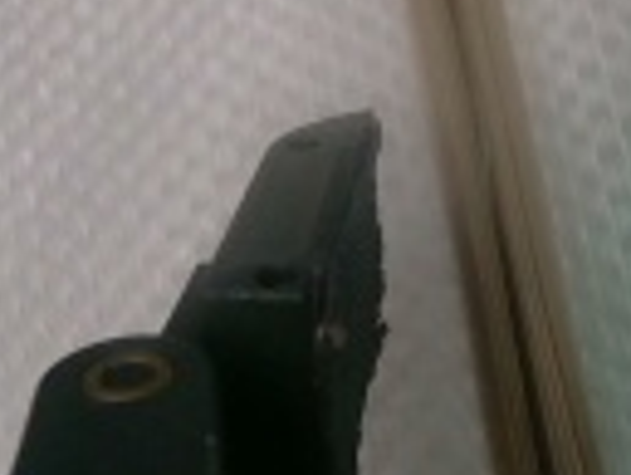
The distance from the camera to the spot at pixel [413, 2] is 14.1 centimeters.
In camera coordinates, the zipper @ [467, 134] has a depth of 13.8 centimeters.
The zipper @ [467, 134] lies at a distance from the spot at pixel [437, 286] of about 2.0 centimeters.
